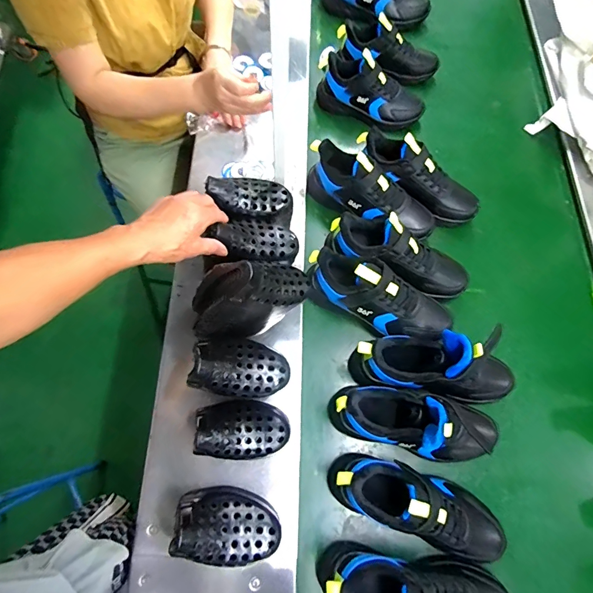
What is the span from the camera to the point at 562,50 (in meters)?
0.903

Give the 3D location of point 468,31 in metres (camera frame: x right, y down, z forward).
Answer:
(0.467, -0.719, 1.039)

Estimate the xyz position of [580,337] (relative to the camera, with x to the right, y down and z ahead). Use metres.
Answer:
(0.529, 0.076, 0.713)

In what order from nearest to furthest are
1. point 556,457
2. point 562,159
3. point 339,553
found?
point 339,553, point 556,457, point 562,159

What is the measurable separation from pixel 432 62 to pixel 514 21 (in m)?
0.416

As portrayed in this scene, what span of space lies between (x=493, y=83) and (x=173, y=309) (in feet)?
3.089

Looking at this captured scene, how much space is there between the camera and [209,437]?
535 millimetres

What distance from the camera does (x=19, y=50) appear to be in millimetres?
1871

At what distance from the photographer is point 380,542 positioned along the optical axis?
0.601 meters

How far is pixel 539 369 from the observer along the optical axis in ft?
2.279

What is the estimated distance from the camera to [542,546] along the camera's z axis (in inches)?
23.51

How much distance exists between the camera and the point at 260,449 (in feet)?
1.827

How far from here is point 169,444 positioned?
0.624m

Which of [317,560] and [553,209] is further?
[553,209]

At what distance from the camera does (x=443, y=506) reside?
53.2 centimetres

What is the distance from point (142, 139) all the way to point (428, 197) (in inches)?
27.08

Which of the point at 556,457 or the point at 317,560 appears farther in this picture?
the point at 556,457

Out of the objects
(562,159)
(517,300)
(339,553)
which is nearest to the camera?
(339,553)

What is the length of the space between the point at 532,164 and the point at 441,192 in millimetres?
283

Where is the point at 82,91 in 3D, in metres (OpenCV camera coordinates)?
(-0.394, -0.376, 0.703)

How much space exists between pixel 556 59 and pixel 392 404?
3.060ft

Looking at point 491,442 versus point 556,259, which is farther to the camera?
point 556,259

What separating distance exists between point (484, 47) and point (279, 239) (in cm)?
88.1
